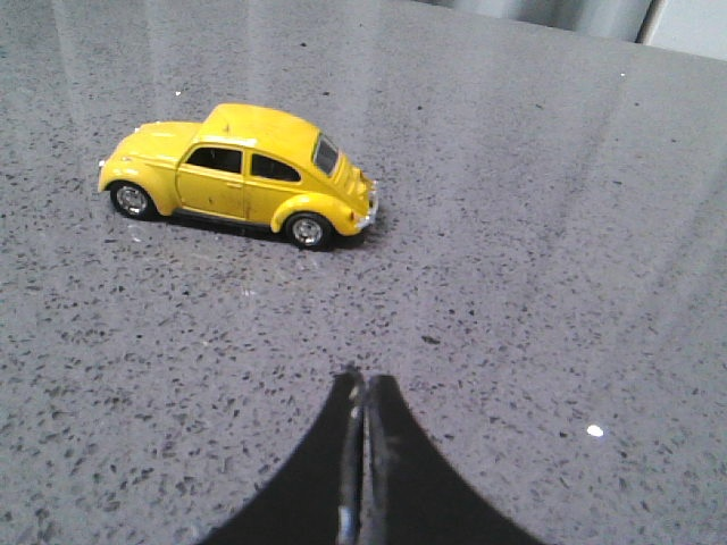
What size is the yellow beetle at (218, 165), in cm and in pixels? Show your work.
True size ≈ 10.3 cm
Edge pixels: (117, 148), (376, 193)
Size in the image = √((376 - 117)² + (193 - 148)²) = 263 px
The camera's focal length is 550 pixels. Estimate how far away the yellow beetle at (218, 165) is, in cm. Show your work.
Depth = focal length × true size / size in the image = 550 × 10.3 / 263 = 21.5 cm
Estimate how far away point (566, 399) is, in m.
0.180
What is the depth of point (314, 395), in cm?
16.7
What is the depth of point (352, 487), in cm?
7.4
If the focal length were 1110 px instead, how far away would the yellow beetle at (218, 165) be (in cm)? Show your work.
Depth = focal length × true size / size in the image = 1110 × 10.3 / 263 = 43.5 cm
